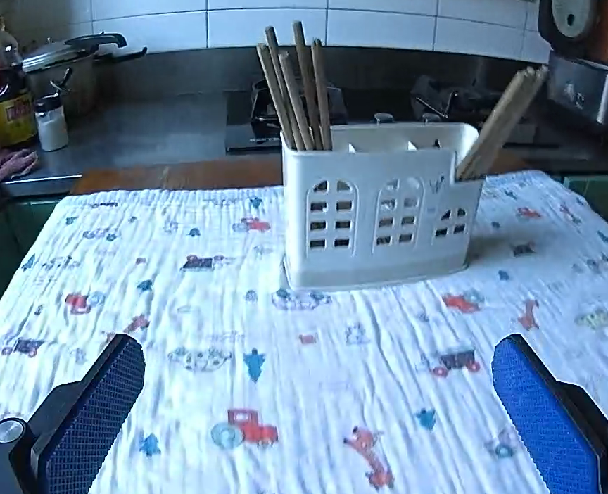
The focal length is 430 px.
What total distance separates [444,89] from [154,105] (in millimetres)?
735

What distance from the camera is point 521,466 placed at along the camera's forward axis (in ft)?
0.818

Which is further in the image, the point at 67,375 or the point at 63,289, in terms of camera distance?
the point at 63,289

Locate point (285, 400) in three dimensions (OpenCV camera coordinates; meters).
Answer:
(-0.014, 0.114, 0.310)

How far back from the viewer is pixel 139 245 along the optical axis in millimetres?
481

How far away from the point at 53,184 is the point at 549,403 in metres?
0.782

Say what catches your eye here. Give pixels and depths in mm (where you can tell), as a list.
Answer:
- printed cloth [301, 431]: 287 mm
- pot [73, 62]
- white plastic utensil holder [382, 213]: 382 mm

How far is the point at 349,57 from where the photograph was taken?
1118 millimetres

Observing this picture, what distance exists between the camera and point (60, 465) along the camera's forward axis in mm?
66

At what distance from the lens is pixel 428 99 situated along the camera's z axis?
1010 mm

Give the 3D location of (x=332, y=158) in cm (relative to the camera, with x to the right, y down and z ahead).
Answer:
(2.3, -7.1, 34.6)

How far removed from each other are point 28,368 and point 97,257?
172 mm

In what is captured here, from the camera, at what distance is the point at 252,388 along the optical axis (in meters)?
0.319

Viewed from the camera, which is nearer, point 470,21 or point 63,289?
point 63,289

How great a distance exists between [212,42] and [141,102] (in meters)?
0.254

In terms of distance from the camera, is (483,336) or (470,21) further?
(470,21)

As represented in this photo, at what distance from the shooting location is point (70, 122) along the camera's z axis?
0.914 meters

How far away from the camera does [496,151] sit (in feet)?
1.156
